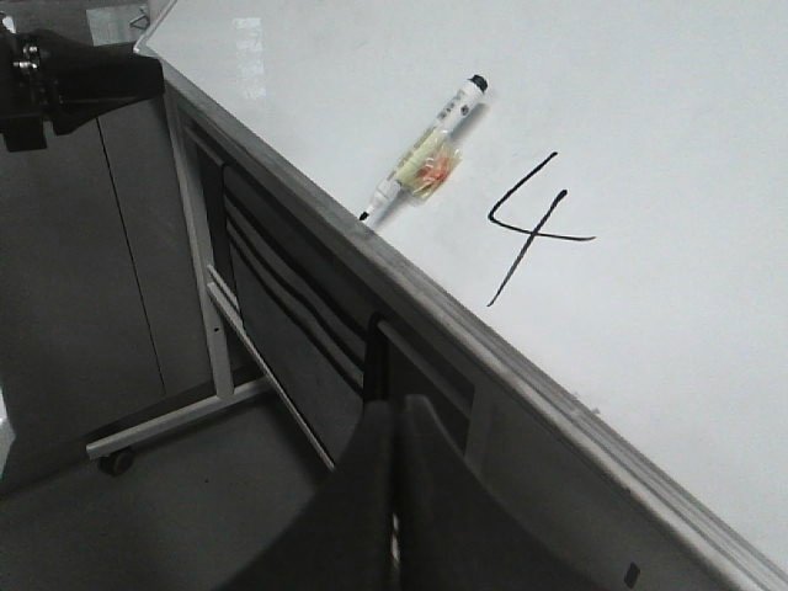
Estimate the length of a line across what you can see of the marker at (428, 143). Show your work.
Actual size: about 13.4 cm
Endpoints: (364, 220), (483, 78)
Size in the image = sqrt((483 - 364)^2 + (220 - 78)^2) = 185 px
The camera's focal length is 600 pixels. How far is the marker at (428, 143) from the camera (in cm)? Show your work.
Depth = focal length * actual size / size in the image = 600 * 13.4 / 185 = 43.5 cm
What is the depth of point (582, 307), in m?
0.34
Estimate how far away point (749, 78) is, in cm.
33.5
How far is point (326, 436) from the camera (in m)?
0.80
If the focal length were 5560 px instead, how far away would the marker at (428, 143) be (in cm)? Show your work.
Depth = focal length * actual size / size in the image = 5560 * 13.4 / 185 = 402.7 cm
